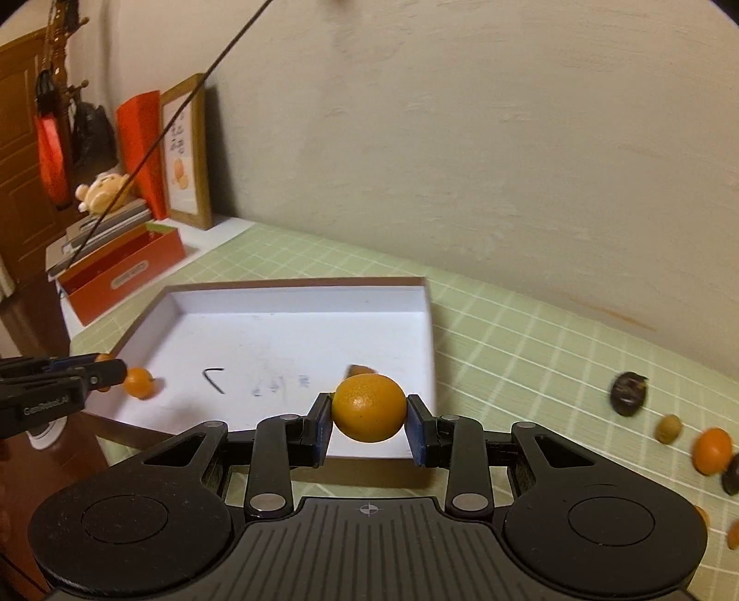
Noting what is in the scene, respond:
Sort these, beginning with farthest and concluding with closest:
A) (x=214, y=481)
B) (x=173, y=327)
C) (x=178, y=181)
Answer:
(x=178, y=181) → (x=173, y=327) → (x=214, y=481)

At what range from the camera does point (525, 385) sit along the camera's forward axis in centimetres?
28.3

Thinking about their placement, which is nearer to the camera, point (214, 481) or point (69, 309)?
point (214, 481)

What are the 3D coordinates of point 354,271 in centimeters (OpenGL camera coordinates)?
(-1.0, 6.3, -45.7)

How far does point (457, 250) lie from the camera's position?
0.443 m

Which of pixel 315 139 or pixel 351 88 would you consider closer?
pixel 351 88

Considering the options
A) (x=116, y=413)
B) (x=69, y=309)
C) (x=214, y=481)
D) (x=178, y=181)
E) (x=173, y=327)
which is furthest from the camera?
(x=178, y=181)

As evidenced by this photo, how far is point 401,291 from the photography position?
1.195 ft

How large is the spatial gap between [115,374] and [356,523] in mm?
216

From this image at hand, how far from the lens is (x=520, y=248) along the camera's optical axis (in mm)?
384

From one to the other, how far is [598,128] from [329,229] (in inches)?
17.30

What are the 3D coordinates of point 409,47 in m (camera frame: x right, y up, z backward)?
(0.057, 0.329, -0.321)

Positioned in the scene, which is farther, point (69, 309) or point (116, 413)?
point (69, 309)

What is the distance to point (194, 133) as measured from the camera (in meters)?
0.576

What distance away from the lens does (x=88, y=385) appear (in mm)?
160

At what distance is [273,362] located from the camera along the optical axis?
33.3 centimetres

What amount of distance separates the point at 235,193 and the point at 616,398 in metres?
0.762

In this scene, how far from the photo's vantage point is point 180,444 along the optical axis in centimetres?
7.7

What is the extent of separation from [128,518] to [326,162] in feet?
1.758

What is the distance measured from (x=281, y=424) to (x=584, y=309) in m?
0.400

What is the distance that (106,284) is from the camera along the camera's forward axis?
45.2cm

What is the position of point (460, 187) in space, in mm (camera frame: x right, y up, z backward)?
(120, 162, -394)

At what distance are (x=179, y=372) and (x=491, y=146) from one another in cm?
42.6
